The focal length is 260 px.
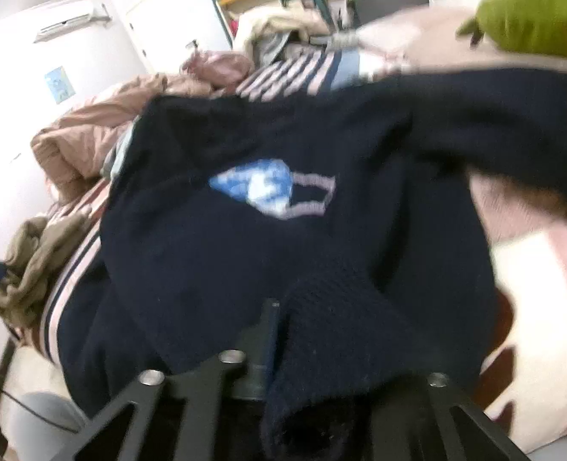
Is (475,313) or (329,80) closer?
(475,313)

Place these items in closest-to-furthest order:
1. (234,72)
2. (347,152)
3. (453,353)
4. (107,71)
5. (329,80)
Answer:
(453,353), (347,152), (329,80), (234,72), (107,71)

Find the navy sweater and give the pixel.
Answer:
[331,327]

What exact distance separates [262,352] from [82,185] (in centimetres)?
92.0

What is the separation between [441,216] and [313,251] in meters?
0.095

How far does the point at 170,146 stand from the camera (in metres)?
0.324

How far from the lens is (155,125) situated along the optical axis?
32.0 centimetres

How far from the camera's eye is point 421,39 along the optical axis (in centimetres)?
44.6

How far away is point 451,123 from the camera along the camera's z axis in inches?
7.66

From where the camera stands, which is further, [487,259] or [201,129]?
[201,129]

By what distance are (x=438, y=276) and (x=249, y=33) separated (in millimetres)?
1893

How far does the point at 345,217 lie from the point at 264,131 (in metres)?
0.234

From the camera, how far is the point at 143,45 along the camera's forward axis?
252.3cm

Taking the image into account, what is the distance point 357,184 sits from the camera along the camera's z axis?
0.703ft

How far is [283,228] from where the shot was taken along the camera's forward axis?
0.197 meters

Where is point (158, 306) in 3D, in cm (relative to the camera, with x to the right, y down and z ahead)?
(-9.3, 5.6, 17.5)

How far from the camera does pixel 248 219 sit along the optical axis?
8.64 inches

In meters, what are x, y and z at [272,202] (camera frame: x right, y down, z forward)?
(-0.010, -0.026, 0.249)
